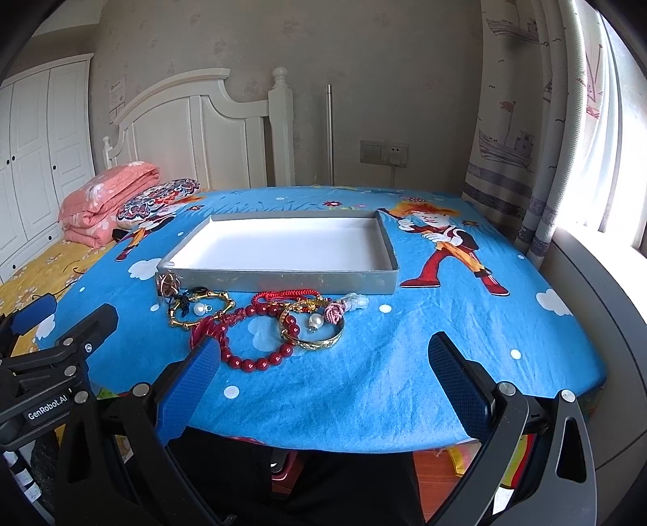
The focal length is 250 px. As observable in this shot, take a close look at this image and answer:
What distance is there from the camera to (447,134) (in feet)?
2.42

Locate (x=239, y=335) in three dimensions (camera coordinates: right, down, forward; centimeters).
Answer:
(-8.3, 6.5, 22.5)

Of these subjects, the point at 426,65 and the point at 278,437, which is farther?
the point at 426,65

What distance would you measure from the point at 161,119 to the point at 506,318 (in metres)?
1.55

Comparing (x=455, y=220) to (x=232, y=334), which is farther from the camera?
(x=455, y=220)

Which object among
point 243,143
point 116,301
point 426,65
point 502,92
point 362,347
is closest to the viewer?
point 362,347

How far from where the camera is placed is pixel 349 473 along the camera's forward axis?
0.23 m

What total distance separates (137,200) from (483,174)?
115.6 cm

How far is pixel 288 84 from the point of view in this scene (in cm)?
78.5

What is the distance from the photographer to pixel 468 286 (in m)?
0.28

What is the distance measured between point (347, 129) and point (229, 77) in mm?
605

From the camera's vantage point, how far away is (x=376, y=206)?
20.12 inches

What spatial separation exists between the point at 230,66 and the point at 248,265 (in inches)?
41.11

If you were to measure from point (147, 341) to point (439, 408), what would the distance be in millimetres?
283

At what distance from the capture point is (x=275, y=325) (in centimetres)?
23.7

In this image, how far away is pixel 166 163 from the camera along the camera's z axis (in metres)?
1.07

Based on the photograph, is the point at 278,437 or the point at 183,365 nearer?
the point at 183,365

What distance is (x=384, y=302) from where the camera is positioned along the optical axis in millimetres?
262

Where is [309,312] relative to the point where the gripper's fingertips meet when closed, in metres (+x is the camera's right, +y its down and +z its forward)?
(-0.018, 0.009, 0.121)

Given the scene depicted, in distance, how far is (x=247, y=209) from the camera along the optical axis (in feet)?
1.70

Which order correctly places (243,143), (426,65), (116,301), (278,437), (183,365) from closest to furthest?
(183,365) → (278,437) → (116,301) → (426,65) → (243,143)

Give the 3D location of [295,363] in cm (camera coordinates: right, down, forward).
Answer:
(-2.5, 8.1, 19.9)

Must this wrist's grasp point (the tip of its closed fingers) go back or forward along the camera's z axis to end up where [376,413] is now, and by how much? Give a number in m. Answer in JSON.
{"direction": "forward", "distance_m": 0.028}

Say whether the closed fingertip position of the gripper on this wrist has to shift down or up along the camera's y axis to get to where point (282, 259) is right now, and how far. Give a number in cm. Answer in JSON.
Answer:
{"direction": "up", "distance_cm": 4.8}

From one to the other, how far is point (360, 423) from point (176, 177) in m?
1.39

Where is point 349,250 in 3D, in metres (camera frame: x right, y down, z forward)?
(0.034, -0.024, 0.349)

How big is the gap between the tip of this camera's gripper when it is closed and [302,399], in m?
0.08
